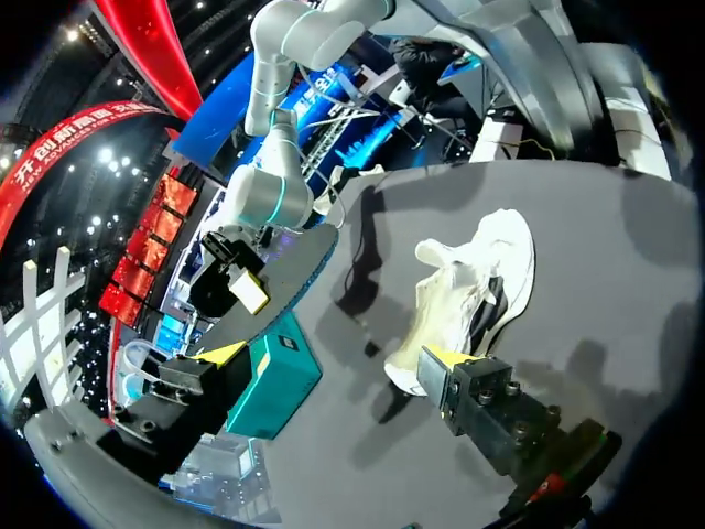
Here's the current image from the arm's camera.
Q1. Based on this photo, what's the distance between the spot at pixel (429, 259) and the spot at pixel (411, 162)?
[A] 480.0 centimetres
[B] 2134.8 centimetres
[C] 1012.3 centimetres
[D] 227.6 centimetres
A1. D

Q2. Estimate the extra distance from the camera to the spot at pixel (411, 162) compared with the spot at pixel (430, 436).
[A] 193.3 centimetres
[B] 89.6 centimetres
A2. A

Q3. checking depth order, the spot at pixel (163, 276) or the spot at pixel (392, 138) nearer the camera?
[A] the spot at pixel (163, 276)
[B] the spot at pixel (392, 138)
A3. B

